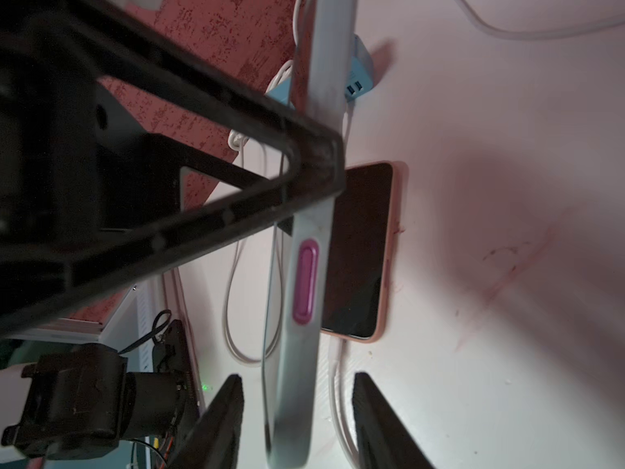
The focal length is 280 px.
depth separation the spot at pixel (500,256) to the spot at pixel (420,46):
102 mm
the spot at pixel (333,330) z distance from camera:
232 mm
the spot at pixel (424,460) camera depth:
62 mm
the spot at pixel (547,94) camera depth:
203 mm
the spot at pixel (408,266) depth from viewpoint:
224 mm
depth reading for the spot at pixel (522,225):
187 mm
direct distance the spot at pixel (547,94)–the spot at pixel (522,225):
92 mm
